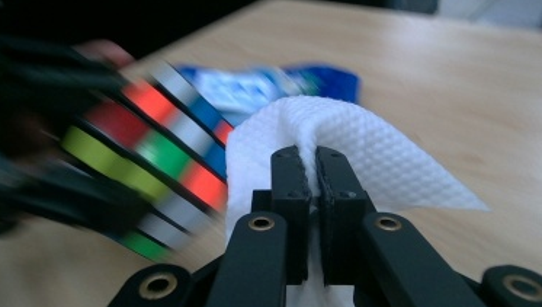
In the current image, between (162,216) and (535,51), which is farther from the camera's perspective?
(535,51)

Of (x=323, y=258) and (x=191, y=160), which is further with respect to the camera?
(x=191, y=160)

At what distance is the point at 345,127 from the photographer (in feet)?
0.40

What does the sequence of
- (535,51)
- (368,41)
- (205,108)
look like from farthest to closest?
(368,41) → (535,51) → (205,108)

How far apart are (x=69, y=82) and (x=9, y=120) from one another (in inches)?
1.36

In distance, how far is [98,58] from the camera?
180mm

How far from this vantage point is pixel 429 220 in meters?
0.21

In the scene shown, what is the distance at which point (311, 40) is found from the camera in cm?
45.2

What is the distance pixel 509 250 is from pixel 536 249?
15 mm

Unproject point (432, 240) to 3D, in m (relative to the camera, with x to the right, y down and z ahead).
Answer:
(0.104, 0.056, 0.200)

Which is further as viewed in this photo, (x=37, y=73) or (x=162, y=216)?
(x=37, y=73)

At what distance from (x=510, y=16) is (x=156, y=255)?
7.582ft

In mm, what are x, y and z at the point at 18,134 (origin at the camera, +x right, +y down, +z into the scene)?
(-137, -10, 173)

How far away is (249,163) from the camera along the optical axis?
0.13 meters

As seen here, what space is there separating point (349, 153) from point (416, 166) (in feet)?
0.09

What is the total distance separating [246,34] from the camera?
0.51 metres

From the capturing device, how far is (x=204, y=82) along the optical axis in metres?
0.28

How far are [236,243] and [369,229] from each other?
2.9 cm

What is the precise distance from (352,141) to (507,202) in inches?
6.35

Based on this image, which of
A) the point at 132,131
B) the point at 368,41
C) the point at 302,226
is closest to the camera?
the point at 302,226

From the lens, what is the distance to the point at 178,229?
0.14 metres

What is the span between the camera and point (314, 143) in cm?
11.2

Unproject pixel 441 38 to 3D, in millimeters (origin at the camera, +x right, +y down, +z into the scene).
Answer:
(214, -144, 389)
